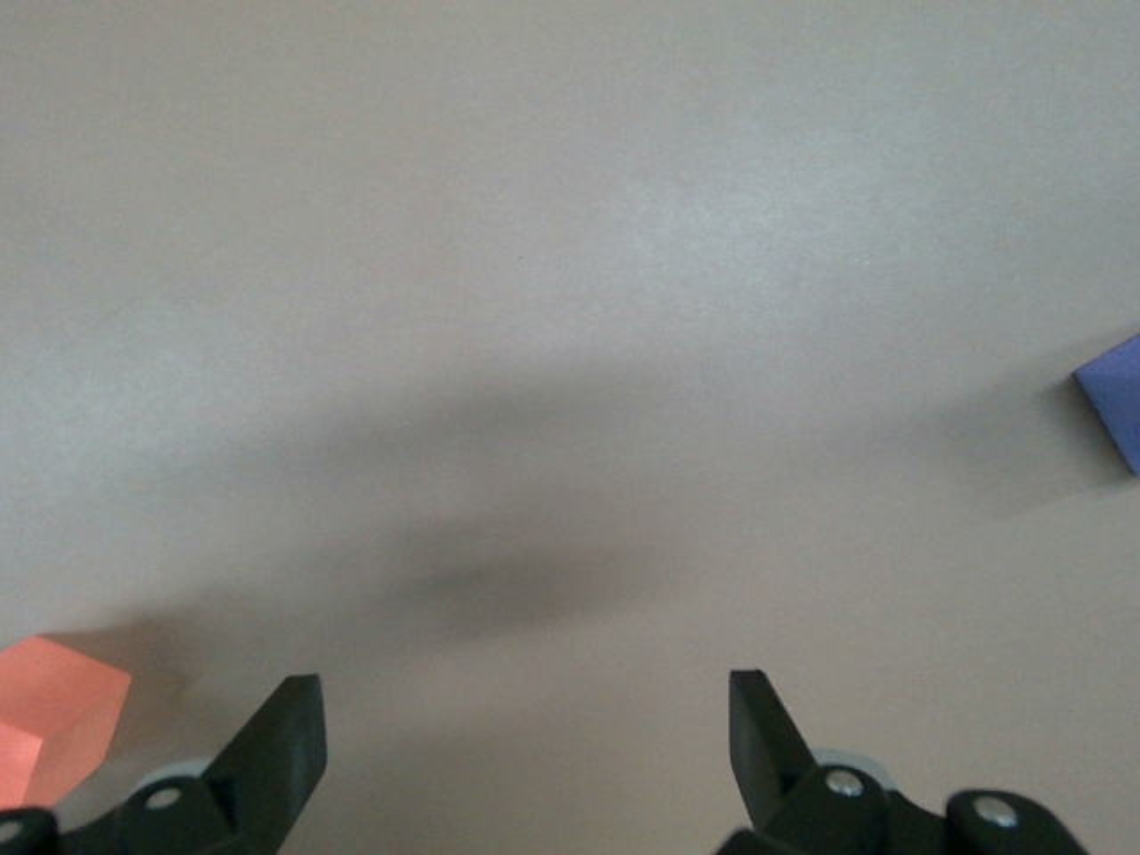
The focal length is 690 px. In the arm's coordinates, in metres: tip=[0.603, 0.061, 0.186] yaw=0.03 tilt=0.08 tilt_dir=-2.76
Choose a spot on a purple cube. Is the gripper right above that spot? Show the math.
Purple cube: at (1110, 378)
Going straight down, the gripper lands at: (578, 493)
Gap right in the picture ≈ 0.242 m
Gap up in the picture ≈ 0.059 m
Picture right, in the arm's axes = (cos(yaw), sin(yaw)) = (cos(0.03), sin(0.03)) = (1.000, 0.030)
Picture up, in the arm's axes = (-sin(yaw), cos(yaw)) = (-0.030, 1.000)
Move = gap right * picture right + gap up * picture up = 0.242 * (1.000, 0.030) + 0.059 * (-0.030, 1.000) = (0.240, 0.066) m
Target = tip + move = (0.603, 0.061) + (0.240, 0.066) = (0.843, 0.127) m
Distance to move = sqrt(0.240^2 + 0.066^2) = 0.249 m
Lined up (within 0.02 m)? 0.249 >= 0.02, so no
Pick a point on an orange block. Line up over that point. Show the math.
Orange block: at (61, 699)
Going straight down, the gripper lands at: (578, 493)
Gap right in the picture ≈ -0.261 m
Gap up in the picture ≈ -0.100 m
Picture right, in the arm's axes = (cos(yaw), sin(yaw)) = (cos(0.03), sin(0.03)) = (1.000, 0.030)
Picture up, in the arm's axes = (-sin(yaw), cos(yaw)) = (-0.030, 1.000)
Move = gap right * picture right + gap up * picture up = -0.261 * (1.000, 0.030) + (-0.100) * (-0.030, 1.000) = (-0.258, -0.108) m
Target = tip + move = (0.603, 0.061) + (-0.258, -0.108) = (0.345, -0.047) m
Distance to move = sqrt((-0.258)^2 + (-0.108)^2) = 0.280 m
Lined up before the move (within 0.02 m)? 0.280 >= 0.02, so no
